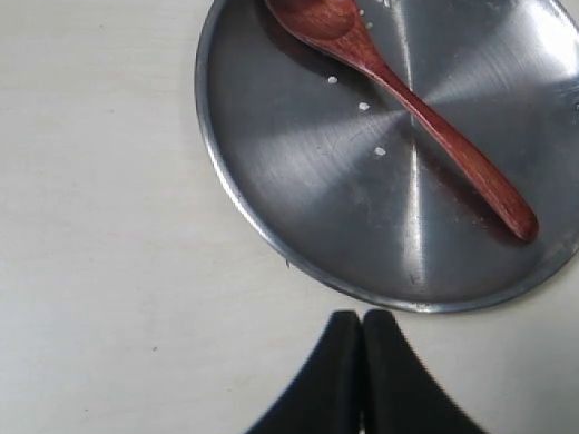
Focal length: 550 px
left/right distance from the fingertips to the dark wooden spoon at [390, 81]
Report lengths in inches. right 0.6 in
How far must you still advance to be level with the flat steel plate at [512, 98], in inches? 7.0 in
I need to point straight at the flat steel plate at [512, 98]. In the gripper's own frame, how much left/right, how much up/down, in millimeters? right 78 mm / up 26 mm
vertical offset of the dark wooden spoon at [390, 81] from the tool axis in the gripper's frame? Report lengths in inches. up 1.5 in
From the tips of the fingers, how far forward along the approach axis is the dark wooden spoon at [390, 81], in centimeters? 15.4 cm
